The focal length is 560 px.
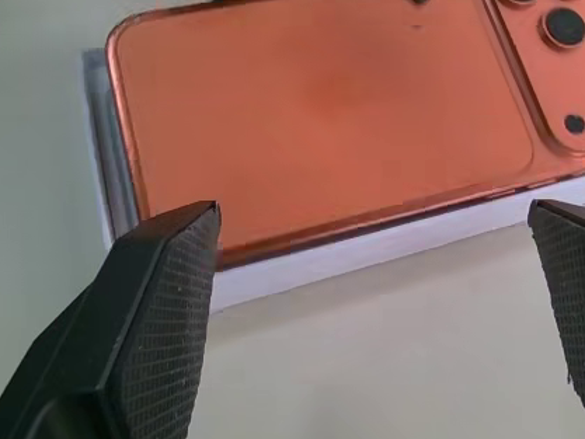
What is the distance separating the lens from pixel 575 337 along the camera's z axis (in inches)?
3.23

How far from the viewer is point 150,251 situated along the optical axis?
0.08 meters

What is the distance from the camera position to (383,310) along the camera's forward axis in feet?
0.54

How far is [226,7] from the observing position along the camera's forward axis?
166mm

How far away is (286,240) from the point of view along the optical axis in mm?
148

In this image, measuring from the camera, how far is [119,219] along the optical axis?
152 millimetres

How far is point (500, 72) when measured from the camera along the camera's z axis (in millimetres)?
171

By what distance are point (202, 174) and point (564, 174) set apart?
0.11 m

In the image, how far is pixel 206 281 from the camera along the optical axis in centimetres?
9.5

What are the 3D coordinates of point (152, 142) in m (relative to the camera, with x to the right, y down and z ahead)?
(-0.038, -0.021, 0.153)

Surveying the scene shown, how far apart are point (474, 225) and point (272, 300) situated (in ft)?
0.22

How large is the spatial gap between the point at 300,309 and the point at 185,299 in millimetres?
85

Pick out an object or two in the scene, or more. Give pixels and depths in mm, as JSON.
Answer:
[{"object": "box", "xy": [307, 272], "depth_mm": 161}]

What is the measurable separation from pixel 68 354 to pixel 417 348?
0.376 ft

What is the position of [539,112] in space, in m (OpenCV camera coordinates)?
(0.078, -0.034, 0.168)
